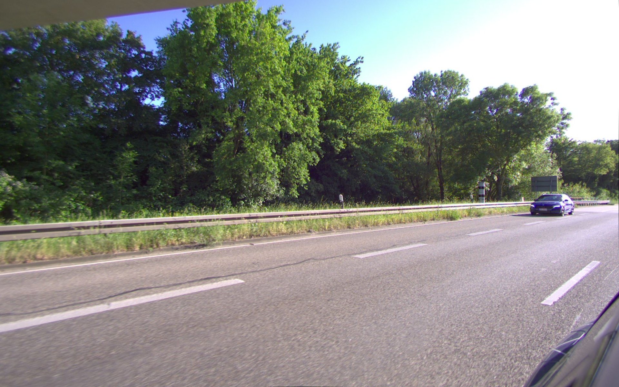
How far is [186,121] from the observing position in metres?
26.2

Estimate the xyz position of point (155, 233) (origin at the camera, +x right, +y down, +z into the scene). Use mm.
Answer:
(-3866, 1087, 8265)

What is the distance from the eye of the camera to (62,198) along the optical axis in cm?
1672

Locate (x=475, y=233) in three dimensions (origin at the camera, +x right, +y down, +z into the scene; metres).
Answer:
(5.90, 1.44, 11.10)

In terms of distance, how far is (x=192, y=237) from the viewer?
28.6 ft

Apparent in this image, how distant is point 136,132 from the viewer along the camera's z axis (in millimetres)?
22941

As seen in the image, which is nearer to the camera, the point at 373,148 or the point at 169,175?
the point at 169,175

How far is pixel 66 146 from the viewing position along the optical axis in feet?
65.4

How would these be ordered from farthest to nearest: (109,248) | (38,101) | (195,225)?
(38,101), (195,225), (109,248)

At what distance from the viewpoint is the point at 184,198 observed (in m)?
19.8

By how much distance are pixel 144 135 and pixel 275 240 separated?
57.4 ft

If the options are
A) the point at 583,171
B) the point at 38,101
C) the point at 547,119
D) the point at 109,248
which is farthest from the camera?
the point at 583,171

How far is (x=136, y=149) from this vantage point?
69.0ft

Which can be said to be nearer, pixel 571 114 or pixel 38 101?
pixel 38 101

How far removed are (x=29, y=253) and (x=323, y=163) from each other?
938 inches

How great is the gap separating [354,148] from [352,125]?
3027 mm

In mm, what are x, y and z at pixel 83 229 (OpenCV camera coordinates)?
(-5054, 876, 7287)

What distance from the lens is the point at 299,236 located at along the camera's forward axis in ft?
34.3

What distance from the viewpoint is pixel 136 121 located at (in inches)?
828

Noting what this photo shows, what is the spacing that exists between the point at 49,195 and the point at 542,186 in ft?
141

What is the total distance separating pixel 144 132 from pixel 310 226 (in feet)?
56.7

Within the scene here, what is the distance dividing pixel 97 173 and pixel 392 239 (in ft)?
60.7

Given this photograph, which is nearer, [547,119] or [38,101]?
[38,101]
